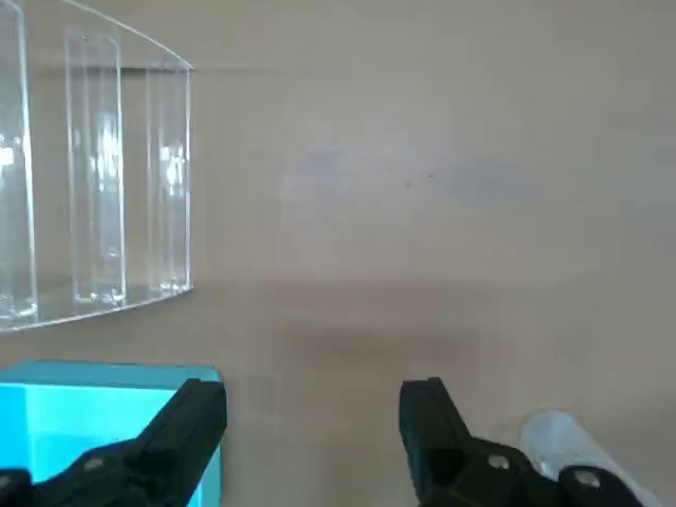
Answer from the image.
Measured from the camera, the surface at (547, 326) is 588 millimeters away.
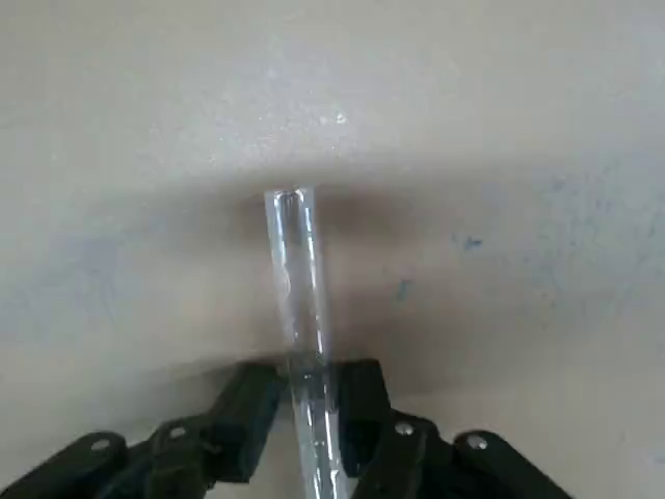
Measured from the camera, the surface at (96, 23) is 138 millimeters away.
